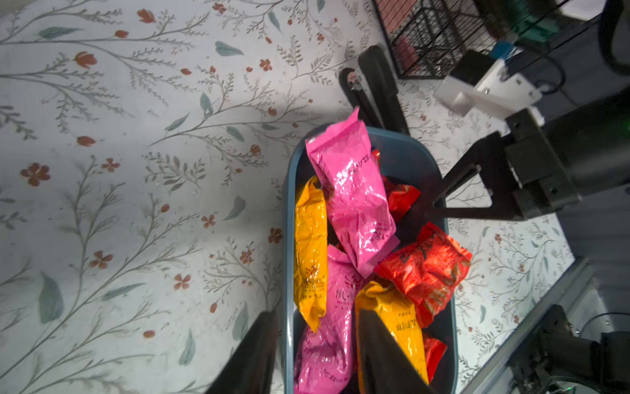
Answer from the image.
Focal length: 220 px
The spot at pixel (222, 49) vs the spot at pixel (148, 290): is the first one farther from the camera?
Yes.
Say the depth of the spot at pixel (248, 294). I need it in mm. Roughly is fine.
217mm from the camera.
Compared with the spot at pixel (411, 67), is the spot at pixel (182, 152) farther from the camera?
No.
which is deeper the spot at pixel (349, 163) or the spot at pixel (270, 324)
I'd go with the spot at pixel (349, 163).
